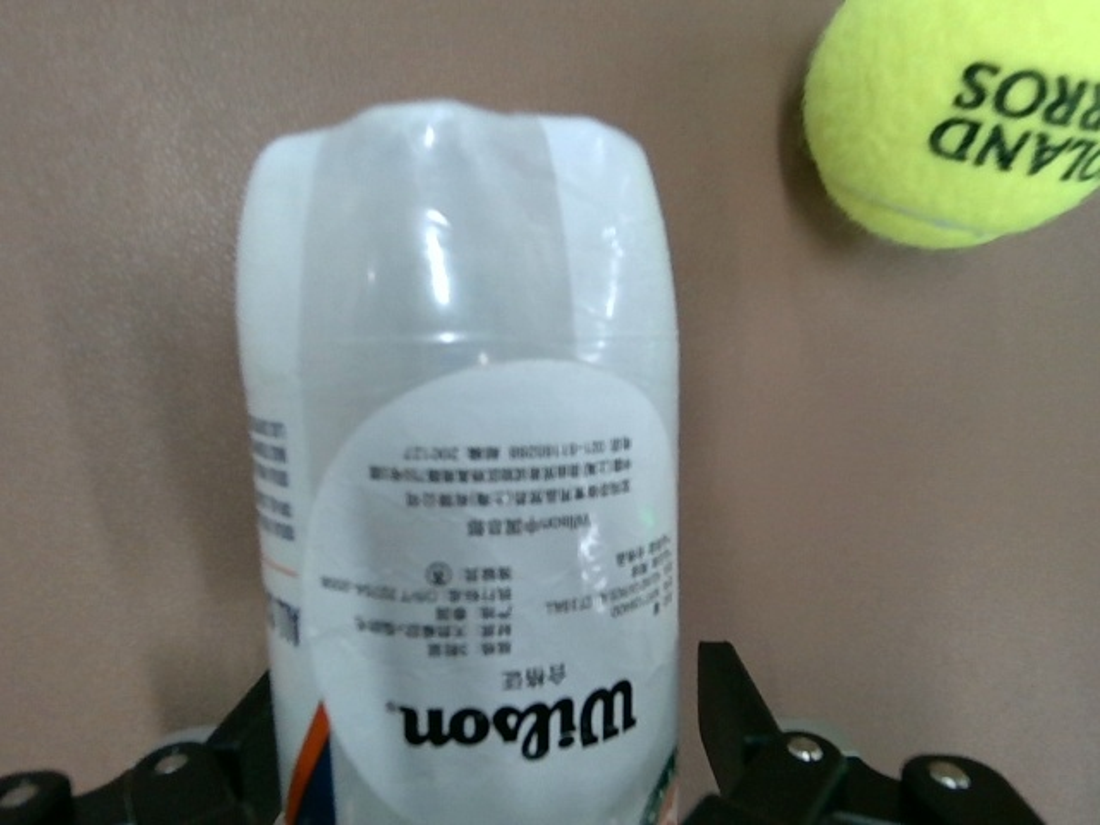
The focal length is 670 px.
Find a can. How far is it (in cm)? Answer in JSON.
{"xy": [464, 499], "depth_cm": 9.2}
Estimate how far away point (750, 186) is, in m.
0.17
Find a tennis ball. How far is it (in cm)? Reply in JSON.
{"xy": [954, 110], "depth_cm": 12.7}
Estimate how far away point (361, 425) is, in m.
0.09
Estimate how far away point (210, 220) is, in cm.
14.0
